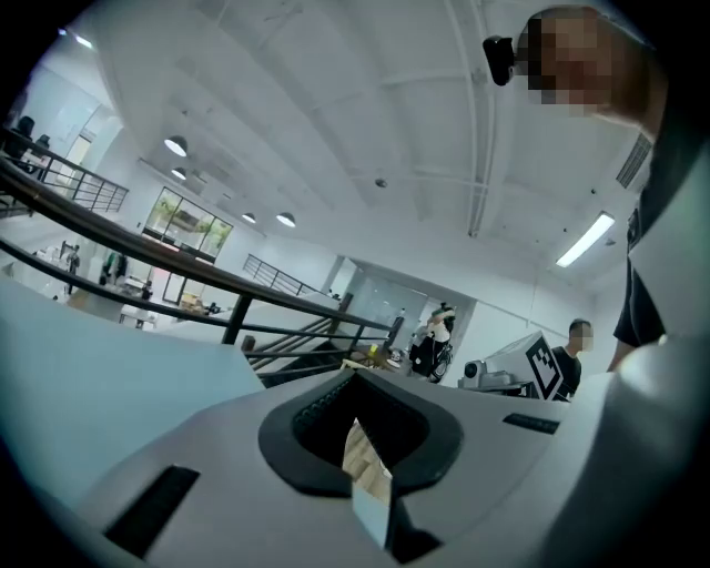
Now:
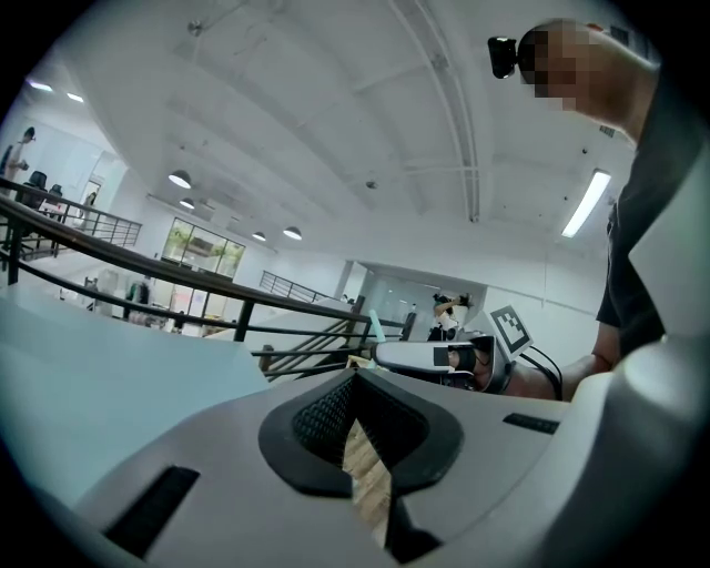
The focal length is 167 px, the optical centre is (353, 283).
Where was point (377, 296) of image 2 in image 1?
[363, 295]
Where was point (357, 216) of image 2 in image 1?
[356, 212]
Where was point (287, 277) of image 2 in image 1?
[274, 264]
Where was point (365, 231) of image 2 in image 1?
[362, 228]
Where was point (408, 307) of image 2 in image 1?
[394, 310]
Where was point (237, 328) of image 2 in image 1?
[229, 327]
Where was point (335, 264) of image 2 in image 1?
[326, 257]
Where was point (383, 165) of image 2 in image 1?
[393, 165]
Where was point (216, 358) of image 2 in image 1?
[208, 371]
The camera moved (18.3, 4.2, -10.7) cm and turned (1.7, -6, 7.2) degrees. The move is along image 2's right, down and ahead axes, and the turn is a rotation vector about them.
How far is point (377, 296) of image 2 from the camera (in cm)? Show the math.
Match in image 1: (363, 295)
Lens distortion: small
Corrected for the turn = (363, 295) rotated by (-1.7, 6, -7.2) degrees = (382, 298)
Disparity in x = 382 - 377 = 5 px, too small to triangulate
Depth: about 560.3 cm
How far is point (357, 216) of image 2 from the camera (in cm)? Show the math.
Match in image 1: (356, 212)
Lens distortion: small
Corrected for the turn = (356, 212) rotated by (-1.7, 6, -7.2) degrees = (365, 217)
Disparity in x = 365 - 357 = 8 px, too small to triangulate
Depth: about 475.6 cm
